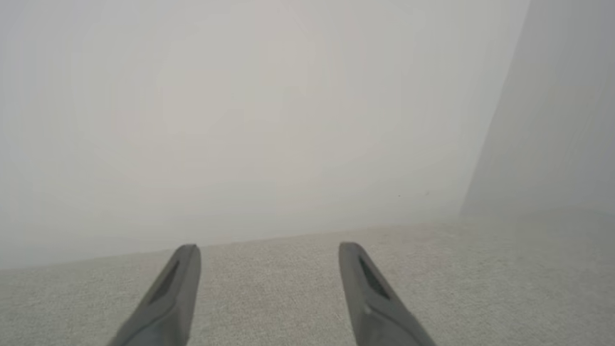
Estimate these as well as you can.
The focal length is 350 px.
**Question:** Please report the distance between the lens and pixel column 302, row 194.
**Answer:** The depth is 582 millimeters.

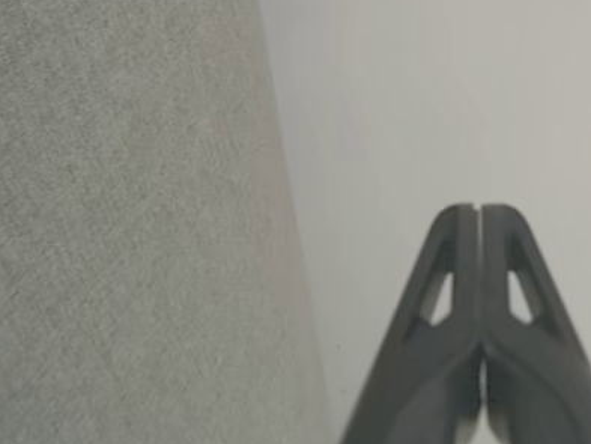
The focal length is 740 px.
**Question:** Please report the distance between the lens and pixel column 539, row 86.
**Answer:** The depth is 586 millimeters.

